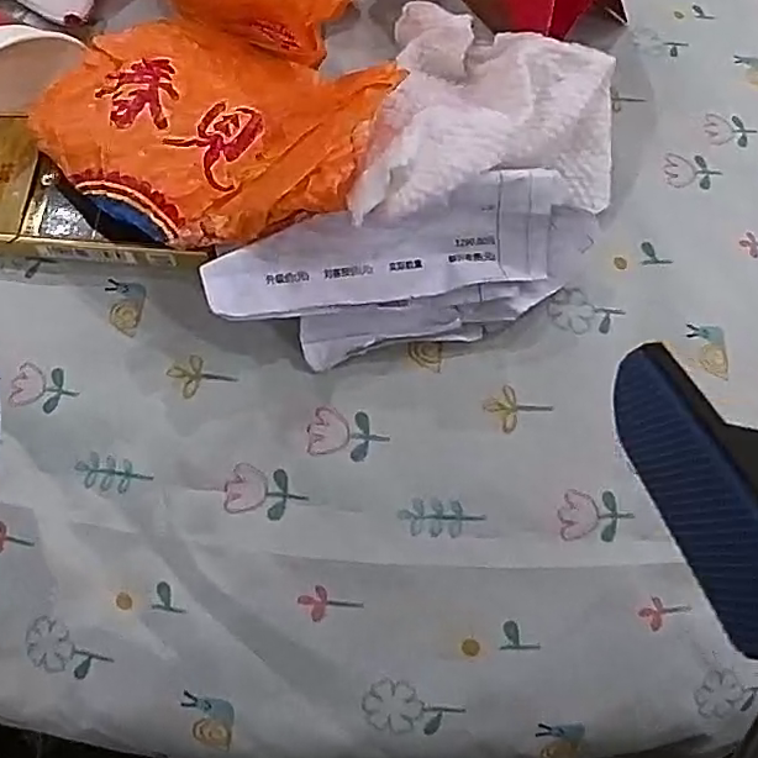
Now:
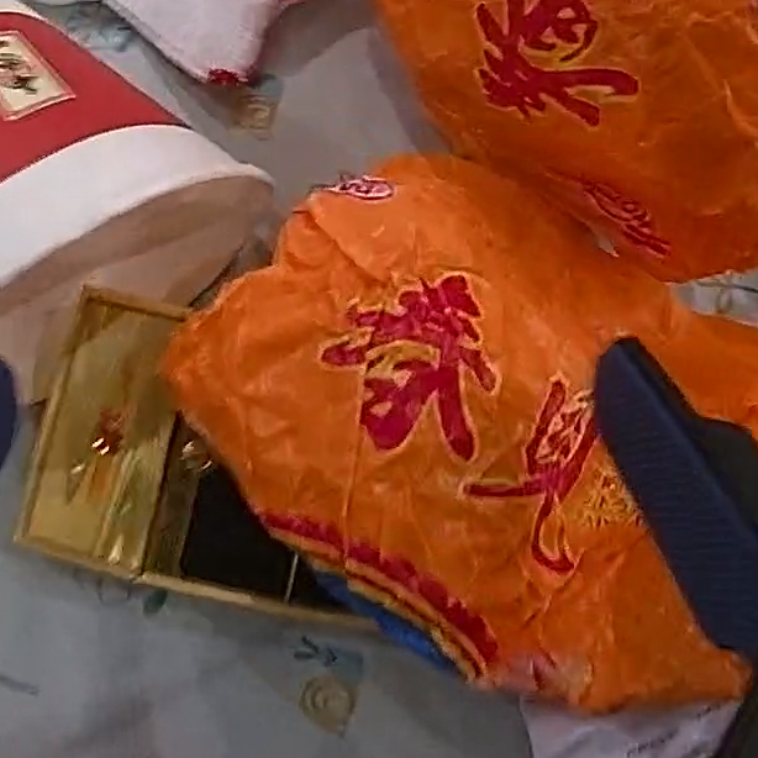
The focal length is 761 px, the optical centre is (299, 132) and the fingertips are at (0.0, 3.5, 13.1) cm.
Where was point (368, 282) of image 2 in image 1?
[119, 64]
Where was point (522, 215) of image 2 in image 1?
[215, 39]
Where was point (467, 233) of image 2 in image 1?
[174, 43]
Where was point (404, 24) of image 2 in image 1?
out of view
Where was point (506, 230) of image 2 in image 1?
[201, 43]
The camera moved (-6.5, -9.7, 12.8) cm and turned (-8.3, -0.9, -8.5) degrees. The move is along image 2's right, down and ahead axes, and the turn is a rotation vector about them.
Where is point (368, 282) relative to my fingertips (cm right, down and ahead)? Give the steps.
Same point in image 1: (119, 64)
Lens distortion: small
Without the rotation = (119, 64) rotated by (8.3, 0.9, 8.5) degrees = (148, -74)
Disparity in y = -74 - 282 = -356 px
Pixels from centre = -74 - 132 = -206 px
Depth = (focal length * move down - pixels from centre * move ahead) / disparity = (761 * (-9.7) - (-206) * 12.8) / (-356) = (-7381.7 - (-2636.8)) / (-356) = -4744.9 / (-356) = 13.3 cm
Right of the camera = (x - centre x) * depth / focal length = (368 - 299) * 13.3 / 761 = 1.2 cm
Down from the camera = (y - centre y) * depth / focal length = (282 - 132) * 13.3 / 761 = 2.6 cm
Offset = (right, down, depth) - fingertips = (1.2, 2.6, 13.3) - (0.0, 3.5, 13.1) = (1.2, -0.9, 0.2) cm
If I closed now, would that point be between the fingertips? yes
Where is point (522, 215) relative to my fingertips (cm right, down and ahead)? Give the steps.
Same point in image 1: (215, 39)
Lens distortion: small
Without the rotation = (215, 39) rotated by (8.3, 0.9, 8.5) degrees = (248, -86)
Disparity in y = -86 - 215 = -301 px
Pixels from centre = -86 - 132 = -218 px
Depth = (focal length * move down - pixels from centre * move ahead) / disparity = (761 * (-9.7) - (-218) * 12.8) / (-301) = (-7381.7 - (-2790.4)) / (-301) = -4591.3 / (-301) = 15.3 cm
Right of the camera: about 4.6 cm
Down from the camera: about 1.7 cm
Offset = (right, down, depth) - fingertips = (4.6, 1.7, 15.3) - (0.0, 3.5, 13.1) = (4.6, -1.8, 2.2) cm
If I closed now, would that point be between the fingertips? no
